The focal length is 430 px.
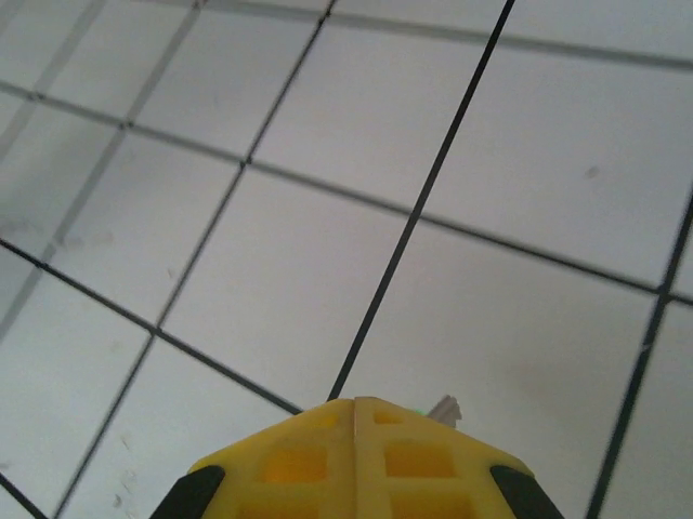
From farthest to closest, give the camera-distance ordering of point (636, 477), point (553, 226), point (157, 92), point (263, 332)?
point (157, 92) → point (263, 332) → point (553, 226) → point (636, 477)

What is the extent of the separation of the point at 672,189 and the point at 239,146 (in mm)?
204

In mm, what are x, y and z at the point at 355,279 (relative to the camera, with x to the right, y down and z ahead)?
(4, 7, 193)

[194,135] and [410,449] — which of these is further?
[194,135]

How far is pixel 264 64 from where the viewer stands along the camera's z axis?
25.2 cm

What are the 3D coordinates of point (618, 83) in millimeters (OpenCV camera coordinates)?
(120, -79, 186)

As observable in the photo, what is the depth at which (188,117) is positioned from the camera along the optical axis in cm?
25.7

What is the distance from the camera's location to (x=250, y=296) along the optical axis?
0.677ft

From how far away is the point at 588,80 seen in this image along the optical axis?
7.49 inches

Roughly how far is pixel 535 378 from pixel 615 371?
0.027m

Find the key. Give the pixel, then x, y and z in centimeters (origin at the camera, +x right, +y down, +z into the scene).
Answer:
(443, 410), at (3.8, 5.7, 16.5)

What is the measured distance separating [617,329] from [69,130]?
1.101 feet

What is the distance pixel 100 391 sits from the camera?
0.215 meters

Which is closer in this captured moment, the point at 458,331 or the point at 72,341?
the point at 458,331

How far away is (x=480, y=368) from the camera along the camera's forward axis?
16.7cm

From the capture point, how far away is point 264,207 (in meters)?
0.220

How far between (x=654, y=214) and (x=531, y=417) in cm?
9.3

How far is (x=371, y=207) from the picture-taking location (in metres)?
0.202
